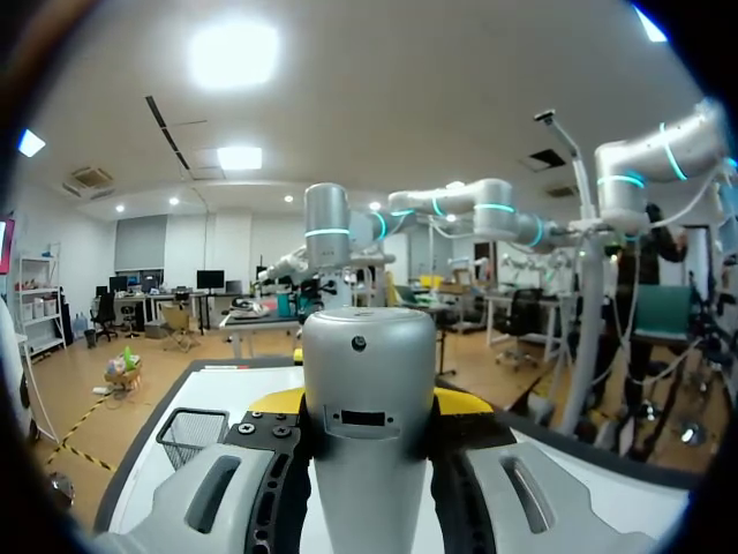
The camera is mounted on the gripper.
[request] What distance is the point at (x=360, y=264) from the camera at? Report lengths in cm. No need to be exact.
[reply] approx. 215 centimeters
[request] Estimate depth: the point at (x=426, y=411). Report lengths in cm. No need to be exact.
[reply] approx. 8 centimeters
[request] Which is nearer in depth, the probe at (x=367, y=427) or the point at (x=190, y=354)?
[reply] the probe at (x=367, y=427)
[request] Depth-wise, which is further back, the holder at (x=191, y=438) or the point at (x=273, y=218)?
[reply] the point at (x=273, y=218)
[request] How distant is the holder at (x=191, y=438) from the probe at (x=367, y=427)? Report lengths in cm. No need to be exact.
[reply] approx. 23 centimeters
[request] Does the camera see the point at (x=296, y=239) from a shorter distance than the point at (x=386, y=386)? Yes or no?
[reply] no
